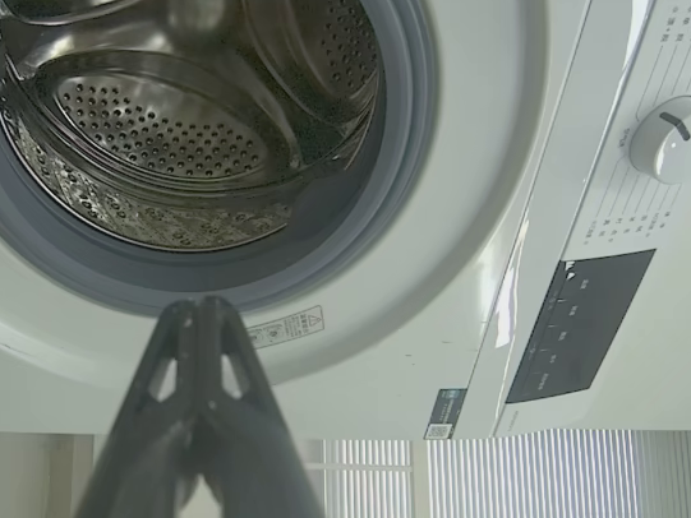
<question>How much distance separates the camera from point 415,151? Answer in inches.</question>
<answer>Looks like 18.1 in.</answer>
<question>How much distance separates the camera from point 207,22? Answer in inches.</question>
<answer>Looks like 29.9 in.</answer>
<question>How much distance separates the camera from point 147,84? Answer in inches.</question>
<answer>Looks like 31.2 in.</answer>
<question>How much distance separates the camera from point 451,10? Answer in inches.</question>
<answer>Looks like 16.4 in.</answer>
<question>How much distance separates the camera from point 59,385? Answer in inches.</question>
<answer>Looks like 20.3 in.</answer>
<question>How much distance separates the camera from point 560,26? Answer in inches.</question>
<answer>Looks like 16.4 in.</answer>
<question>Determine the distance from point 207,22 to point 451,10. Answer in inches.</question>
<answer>roughly 17.2 in</answer>
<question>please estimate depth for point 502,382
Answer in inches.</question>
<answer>It's 22.9 in away.</answer>
